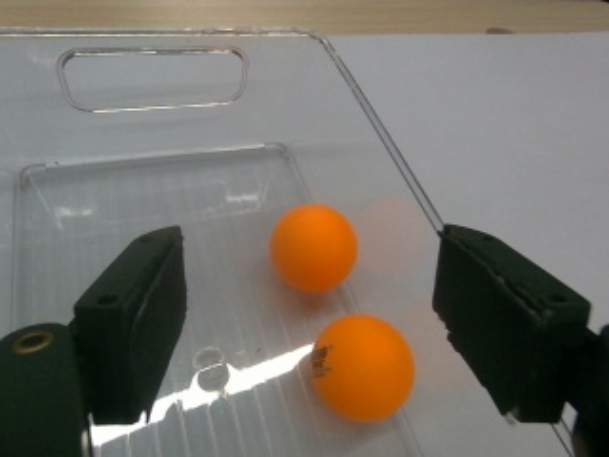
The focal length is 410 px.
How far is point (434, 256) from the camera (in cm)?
23.7
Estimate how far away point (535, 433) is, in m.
0.189
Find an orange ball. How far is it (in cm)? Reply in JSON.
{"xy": [364, 370], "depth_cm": 14.9}
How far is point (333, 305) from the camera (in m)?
0.205
